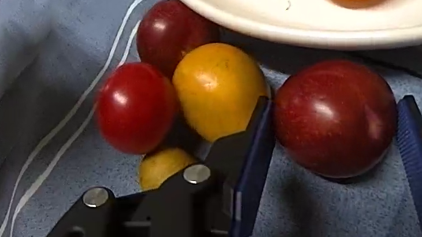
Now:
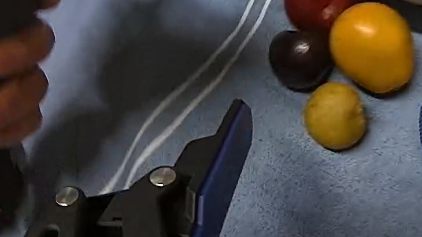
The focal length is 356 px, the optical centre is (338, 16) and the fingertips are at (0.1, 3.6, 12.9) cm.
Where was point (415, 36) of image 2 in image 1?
[278, 77]
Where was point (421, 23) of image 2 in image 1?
[282, 62]
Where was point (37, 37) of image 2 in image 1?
out of view
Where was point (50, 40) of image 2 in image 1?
out of view
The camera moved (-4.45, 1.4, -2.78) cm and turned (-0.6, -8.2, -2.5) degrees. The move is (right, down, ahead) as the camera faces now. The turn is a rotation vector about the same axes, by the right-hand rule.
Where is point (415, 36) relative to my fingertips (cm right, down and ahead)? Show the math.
Match in image 1: (278, 77)
Lens distortion: small
Without the rotation = (278, 77) rotated by (0.6, 8.2, 2.5) degrees = (327, 71)
Parallax in x = 327 - 415 = -88 px
Pixels from centre = 327 - 338 = -11 px
Depth = (focal length × move right - pixels from centre × move ahead) / parallax = (356 × (-4.45) - (-11) × (-2.78)) / (-88) = (-1584.2 - 30.58) / (-88) = -1614.78 / (-88) = 18.3 cm
Right of the camera = (x - centre x) × depth / focal length = (415 - 338) × 18.3 / 356 = 4.0 cm
Down from the camera = (y - centre y) × depth / focal length = (36 - 16) × 18.3 / 356 = 1.0 cm
From the fingertips = (right, down, depth) - fingertips = (4.0, 1.0, 18.3) - (0.1, 3.6, 12.9) = (3.9, -2.6, 5.4) cm
Between the fingers? no
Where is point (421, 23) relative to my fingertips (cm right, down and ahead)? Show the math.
Match in image 1: (282, 62)
Lens distortion: small
Without the rotation = (282, 62) rotated by (0.6, 8.2, 2.5) degrees = (332, 56)
Parallax in x = 332 - 421 = -89 px
Pixels from centre = 332 - 338 = -6 px
Depth = (focal length × move right - pixels from centre × move ahead) / parallax = (356 × (-4.45) - (-6) × (-2.78)) / (-89) = (-1584.2 - 16.68) / (-89) = -1600.88 / (-89) = 18.0 cm
Right of the camera = (x - centre x) × depth / focal length = (421 - 338) × 18.0 / 356 = 4.2 cm
Down from the camera = (y - centre y) × depth / focal length = (23 - 16) × 18.0 / 356 = 0.4 cm
From the fingertips = (right, down, depth) - fingertips = (4.2, 0.4, 18.0) - (0.1, 3.6, 12.9) = (4.1, -3.2, 5.1) cm
Between the fingers? no
